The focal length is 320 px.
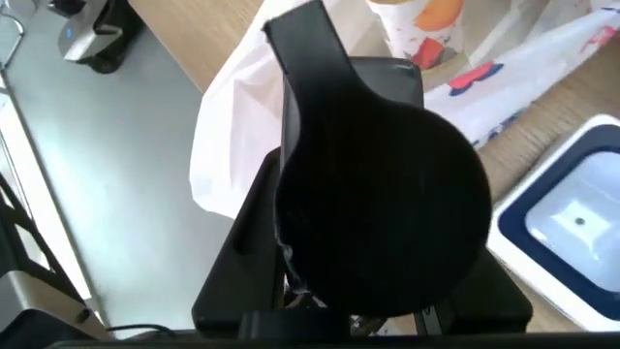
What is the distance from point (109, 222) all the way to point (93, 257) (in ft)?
0.67

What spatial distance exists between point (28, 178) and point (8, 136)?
456 millimetres

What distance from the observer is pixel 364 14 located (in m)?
0.25

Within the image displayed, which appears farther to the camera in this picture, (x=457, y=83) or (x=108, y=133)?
(x=108, y=133)

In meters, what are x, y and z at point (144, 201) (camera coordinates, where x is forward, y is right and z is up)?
(1.520, -0.805, -0.139)

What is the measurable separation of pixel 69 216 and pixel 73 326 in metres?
1.82

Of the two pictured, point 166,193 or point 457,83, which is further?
point 166,193

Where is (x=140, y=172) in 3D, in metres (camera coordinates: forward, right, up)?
(1.562, -0.846, 0.003)

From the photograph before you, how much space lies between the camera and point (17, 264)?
1.037 ft

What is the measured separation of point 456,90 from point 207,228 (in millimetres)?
1306

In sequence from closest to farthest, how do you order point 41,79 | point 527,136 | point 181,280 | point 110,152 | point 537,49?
point 537,49 < point 527,136 < point 181,280 < point 110,152 < point 41,79

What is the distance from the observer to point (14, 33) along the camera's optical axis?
229.6 cm

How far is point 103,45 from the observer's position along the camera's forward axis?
153.1 cm

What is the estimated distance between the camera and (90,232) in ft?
5.42

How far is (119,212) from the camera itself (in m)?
1.58

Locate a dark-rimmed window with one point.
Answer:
(572, 233)

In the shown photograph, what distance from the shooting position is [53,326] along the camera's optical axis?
30.5cm

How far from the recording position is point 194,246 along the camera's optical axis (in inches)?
53.51
